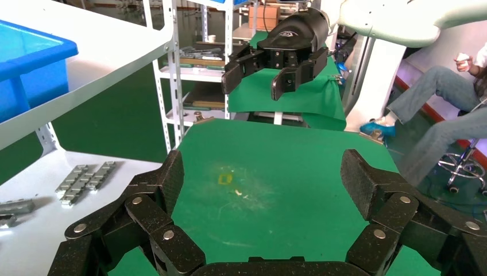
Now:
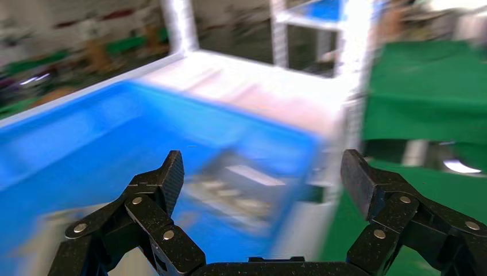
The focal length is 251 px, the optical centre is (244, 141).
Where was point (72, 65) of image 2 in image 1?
out of view
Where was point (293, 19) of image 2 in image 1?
out of view
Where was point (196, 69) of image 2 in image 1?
out of view
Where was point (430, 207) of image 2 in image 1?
on the gripper
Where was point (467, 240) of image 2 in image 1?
on the gripper
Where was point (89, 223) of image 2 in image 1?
on the gripper
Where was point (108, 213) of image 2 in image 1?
on the gripper
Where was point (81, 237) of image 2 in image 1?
on the gripper
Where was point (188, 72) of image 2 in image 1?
out of view
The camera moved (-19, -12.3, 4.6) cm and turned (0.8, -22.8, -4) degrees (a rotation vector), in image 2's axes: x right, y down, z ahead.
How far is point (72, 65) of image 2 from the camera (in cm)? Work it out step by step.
Same point in image 1: out of view, so can't triangulate
Estimated depth ≈ 336.7 cm
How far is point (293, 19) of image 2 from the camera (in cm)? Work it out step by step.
Same point in image 1: out of view, so can't triangulate
Estimated depth ≈ 148.8 cm
